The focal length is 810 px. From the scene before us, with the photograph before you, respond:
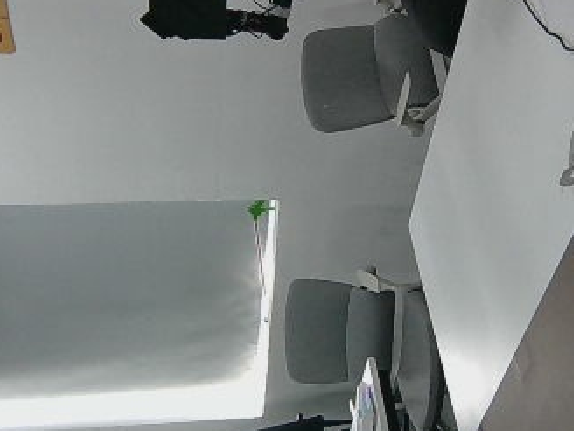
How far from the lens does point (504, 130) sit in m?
1.230

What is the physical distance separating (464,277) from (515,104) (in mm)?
374

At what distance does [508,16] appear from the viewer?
120.9 cm

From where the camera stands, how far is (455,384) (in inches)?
59.35

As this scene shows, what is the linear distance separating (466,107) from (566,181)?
429mm

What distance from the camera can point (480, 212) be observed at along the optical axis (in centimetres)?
135.5

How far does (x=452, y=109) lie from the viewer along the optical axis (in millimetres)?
1491

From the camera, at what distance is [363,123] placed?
2.512 m

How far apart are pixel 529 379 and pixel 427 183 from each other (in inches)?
30.82

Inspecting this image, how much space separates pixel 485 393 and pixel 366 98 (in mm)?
1334

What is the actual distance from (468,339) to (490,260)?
0.640 ft

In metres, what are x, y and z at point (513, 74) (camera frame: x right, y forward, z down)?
(0.342, 1.192, -0.213)

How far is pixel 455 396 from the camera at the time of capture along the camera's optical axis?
4.951 feet

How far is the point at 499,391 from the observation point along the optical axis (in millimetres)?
1019

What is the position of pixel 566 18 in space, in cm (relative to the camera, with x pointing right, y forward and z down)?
(36.2, 101.6, -25.6)

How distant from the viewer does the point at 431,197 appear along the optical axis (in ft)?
5.363

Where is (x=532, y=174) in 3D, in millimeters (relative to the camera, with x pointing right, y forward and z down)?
(353, 1137, -59)
